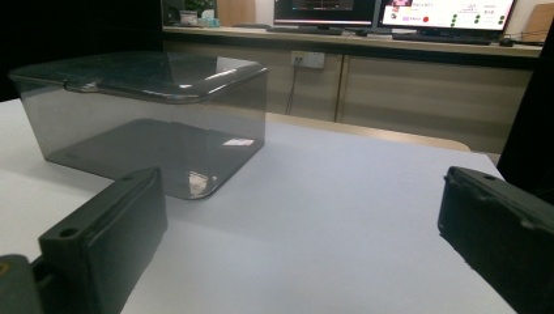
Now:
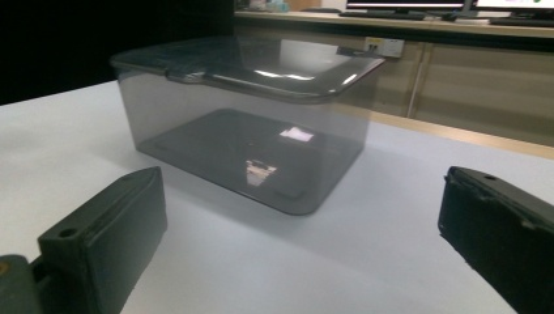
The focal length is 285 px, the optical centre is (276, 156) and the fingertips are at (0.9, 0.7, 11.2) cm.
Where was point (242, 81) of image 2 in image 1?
[130, 88]
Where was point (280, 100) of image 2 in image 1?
[164, 101]
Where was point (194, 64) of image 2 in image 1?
[91, 76]
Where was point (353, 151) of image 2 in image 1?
[251, 146]
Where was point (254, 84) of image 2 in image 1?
[140, 90]
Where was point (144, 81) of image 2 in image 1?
[46, 94]
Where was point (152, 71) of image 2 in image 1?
[51, 83]
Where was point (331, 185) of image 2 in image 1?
[227, 174]
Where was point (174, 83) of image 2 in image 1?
[74, 93]
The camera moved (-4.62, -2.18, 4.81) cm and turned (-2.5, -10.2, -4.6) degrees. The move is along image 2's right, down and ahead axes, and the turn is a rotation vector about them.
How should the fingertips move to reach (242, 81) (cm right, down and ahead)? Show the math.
Match in image 1: (130, 88)
Lens distortion: small
Without the rotation = (130, 88) rotated by (2.5, 10.2, 4.6) degrees = (194, 71)
Shift in x = 194 − 242 = -48 px
Pixels from centre = 194 − 276 = -82 px
Depth = (focal length × move right − pixels from centre × move ahead) ÷ shift = (285 × (-4.62) − (-82) × 4.81) ÷ (-48) = (-1316.7 − (-394.42)) ÷ (-48) = -922.28 ÷ (-48) = 19.2 cm
Right of the camera = (x − centre x) × depth ÷ focal length = (242 − 276) × 19.2 ÷ 285 = -2.3 cm
Down from the camera = (y − centre y) × depth ÷ focal length = (81 − 156) × 19.2 ÷ 285 = -5.1 cm
From the fingertips = (right, down, depth) − fingertips = (-2.3, -5.1, 19.2) − (0.9, 0.7, 11.2) = (-3.2, -5.8, 8.0) cm
Between the fingers? no
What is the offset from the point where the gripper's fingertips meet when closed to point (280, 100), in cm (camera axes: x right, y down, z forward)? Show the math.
Match in image 1: (164, 101)
Lens distortion: small
Without the rotation = (164, 101) rotated by (2.5, 10.2, 4.6) degrees = (223, 85)
Shift in x = 223 − 280 = -57 px
Pixels from centre = 223 − 276 = -53 px
Depth = (focal length × move right − pixels from centre × move ahead) ÷ shift = (285 × (-4.62) − (-53) × 4.81) ÷ (-57) = (-1316.7 − (-254.93)) ÷ (-57) = -1061.77 ÷ (-57) = 18.6 cm
Right of the camera = (x − centre x) × depth ÷ focal length = (280 − 276) × 18.6 ÷ 285 = 0.3 cm
Down from the camera = (y − centre y) × depth ÷ focal length = (100 − 156) × 18.6 ÷ 285 = -3.7 cm
From the fingertips = (right, down, depth) − fingertips = (0.3, -3.7, 18.6) − (0.9, 0.7, 11.2) = (-0.6, -4.4, 7.4) cm
Between the fingers? no
